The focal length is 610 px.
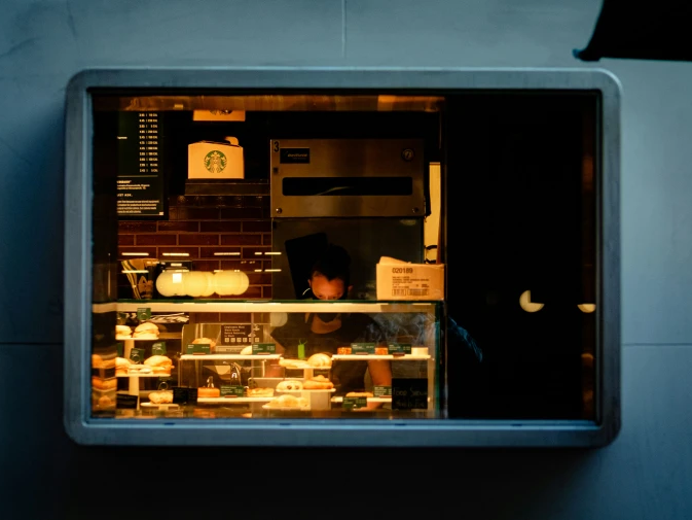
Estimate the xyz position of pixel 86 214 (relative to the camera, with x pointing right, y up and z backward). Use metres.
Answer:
(-1.03, 0.18, -2.41)

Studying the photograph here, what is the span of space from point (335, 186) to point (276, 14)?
146 cm

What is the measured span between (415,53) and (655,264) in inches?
54.0

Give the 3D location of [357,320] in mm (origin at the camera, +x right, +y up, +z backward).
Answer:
(62, -338, -3386)

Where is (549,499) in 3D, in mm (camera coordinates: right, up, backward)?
(875, -1031, -2626)

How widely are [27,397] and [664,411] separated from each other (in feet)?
9.07

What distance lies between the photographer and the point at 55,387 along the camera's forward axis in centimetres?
264

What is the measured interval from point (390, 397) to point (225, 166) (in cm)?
210

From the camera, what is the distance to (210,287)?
380 centimetres

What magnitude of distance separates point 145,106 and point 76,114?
316mm

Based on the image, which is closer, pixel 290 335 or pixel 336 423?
pixel 336 423

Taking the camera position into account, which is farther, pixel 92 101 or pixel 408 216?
pixel 408 216

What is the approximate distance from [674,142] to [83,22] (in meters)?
2.62

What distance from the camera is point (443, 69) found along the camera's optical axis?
7.88 feet

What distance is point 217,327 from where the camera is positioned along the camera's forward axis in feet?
13.5

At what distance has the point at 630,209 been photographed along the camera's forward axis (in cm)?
263

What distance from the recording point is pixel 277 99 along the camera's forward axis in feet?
8.55

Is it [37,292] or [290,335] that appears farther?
[290,335]

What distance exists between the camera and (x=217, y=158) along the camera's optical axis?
14.1ft

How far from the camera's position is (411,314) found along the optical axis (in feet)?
10.6

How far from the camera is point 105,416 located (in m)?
2.49
